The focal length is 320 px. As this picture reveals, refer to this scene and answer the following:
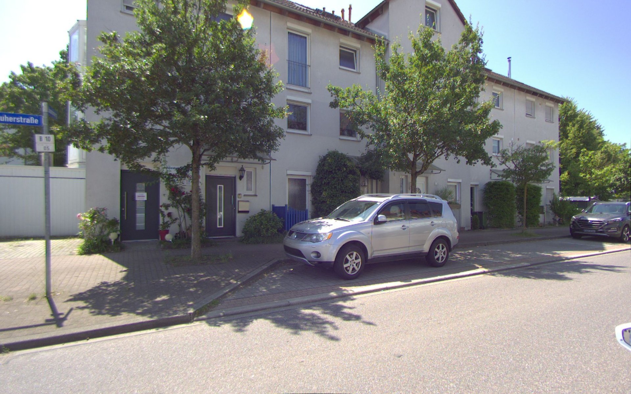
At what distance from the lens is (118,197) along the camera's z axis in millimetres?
9691

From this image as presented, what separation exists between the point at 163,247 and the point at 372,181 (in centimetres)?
895

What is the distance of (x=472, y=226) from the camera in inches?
644

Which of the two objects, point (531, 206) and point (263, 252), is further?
point (531, 206)

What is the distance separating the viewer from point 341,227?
6402mm

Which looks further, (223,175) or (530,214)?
(530,214)

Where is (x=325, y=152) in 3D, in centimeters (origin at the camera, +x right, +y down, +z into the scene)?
(31, -179, 1277)

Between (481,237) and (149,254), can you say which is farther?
(481,237)

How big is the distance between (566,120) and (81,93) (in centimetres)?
4702

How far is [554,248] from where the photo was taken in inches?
421

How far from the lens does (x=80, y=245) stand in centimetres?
802

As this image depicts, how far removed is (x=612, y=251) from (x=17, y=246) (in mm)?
17496

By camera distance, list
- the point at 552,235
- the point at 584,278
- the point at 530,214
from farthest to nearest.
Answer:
the point at 530,214 → the point at 552,235 → the point at 584,278

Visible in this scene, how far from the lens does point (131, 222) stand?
9841 mm

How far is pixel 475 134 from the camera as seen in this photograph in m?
9.01

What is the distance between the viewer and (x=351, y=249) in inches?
252

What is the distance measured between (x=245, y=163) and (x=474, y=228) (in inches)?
455

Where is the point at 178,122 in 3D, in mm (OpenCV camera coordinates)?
(-2553, -1343, 5917)

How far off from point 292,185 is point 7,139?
91.1ft

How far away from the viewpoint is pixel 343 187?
11900 mm

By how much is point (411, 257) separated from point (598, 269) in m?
4.23

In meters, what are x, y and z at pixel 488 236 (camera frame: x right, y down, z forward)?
(6.53, 1.37, 12.39)

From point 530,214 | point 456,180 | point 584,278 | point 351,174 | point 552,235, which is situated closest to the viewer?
point 584,278
